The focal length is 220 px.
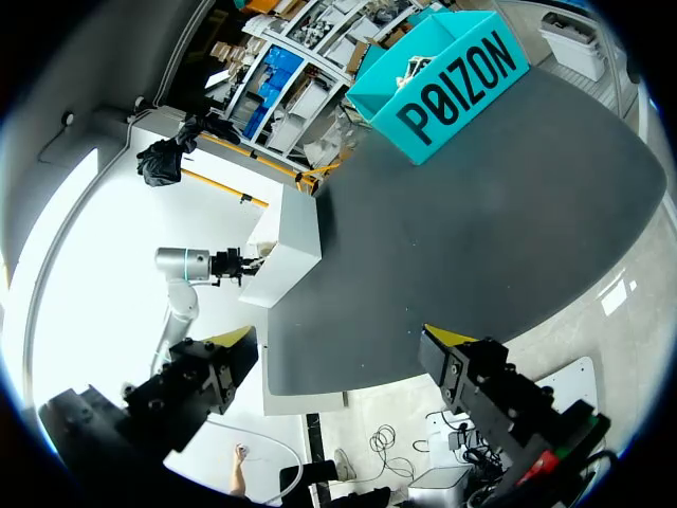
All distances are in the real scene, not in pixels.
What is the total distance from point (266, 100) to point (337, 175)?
6.003ft

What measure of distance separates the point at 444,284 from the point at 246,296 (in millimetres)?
676

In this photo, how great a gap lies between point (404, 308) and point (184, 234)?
182.8 centimetres

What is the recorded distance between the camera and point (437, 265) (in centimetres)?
34.4

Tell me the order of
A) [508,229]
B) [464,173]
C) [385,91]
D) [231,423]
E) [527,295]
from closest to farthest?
1. [527,295]
2. [508,229]
3. [464,173]
4. [385,91]
5. [231,423]

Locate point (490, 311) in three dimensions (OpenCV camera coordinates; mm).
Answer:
(206, 82, 248)

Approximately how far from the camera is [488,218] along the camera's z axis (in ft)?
0.944

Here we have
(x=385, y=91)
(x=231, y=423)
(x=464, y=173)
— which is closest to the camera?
(x=464, y=173)

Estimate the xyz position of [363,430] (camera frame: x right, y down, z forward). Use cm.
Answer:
(15.0, 116.5, 110.8)

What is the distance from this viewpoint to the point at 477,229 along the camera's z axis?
30.0cm

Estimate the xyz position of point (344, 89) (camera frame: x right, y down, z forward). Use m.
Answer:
(0.043, -1.822, 2.016)

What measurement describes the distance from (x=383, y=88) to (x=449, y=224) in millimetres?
461

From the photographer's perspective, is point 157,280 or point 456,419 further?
point 157,280

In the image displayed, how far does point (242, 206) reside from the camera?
1.992 m

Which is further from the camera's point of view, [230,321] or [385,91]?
[230,321]

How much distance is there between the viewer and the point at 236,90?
64.86 inches

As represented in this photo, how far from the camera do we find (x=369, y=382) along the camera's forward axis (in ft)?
1.211

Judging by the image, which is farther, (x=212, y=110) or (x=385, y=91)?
(x=212, y=110)

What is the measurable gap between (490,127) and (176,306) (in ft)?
2.827

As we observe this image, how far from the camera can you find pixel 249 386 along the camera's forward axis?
1303 millimetres

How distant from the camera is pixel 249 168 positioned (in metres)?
2.206

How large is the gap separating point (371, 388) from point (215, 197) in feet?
6.739

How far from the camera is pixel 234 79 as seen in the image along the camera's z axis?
1.616 m
